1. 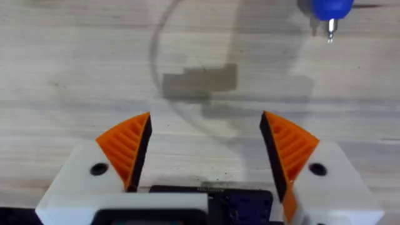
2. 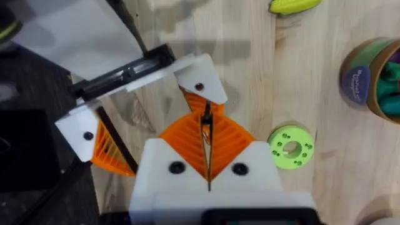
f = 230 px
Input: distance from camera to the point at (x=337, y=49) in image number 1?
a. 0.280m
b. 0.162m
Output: a.
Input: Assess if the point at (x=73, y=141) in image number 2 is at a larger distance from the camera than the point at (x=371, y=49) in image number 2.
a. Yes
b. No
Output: b.
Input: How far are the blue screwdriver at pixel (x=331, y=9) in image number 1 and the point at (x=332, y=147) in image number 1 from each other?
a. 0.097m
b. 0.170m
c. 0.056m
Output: b.
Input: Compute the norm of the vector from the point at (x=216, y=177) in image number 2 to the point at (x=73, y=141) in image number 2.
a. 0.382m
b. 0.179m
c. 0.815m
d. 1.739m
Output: b.
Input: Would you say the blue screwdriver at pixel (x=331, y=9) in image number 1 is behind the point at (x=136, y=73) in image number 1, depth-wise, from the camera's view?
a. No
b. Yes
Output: a.
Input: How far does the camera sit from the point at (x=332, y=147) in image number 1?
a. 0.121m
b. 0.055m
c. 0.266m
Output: a.
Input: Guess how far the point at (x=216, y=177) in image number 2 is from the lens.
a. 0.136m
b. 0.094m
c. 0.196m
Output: a.
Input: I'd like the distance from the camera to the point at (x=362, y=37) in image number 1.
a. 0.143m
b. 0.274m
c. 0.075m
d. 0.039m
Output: b.
